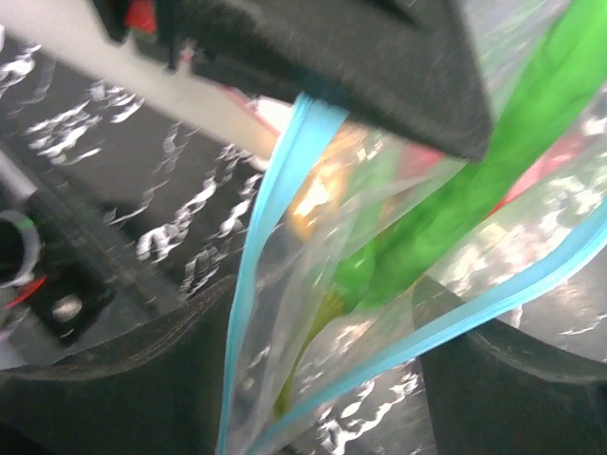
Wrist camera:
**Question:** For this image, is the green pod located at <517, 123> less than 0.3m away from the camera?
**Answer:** Yes

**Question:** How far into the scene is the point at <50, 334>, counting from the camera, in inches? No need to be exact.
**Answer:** 15

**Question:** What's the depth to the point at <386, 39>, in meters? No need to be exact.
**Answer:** 0.09

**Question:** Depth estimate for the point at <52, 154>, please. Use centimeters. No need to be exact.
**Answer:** 39

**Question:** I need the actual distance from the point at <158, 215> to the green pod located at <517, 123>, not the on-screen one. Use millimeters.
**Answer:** 305

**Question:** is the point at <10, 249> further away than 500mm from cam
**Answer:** No

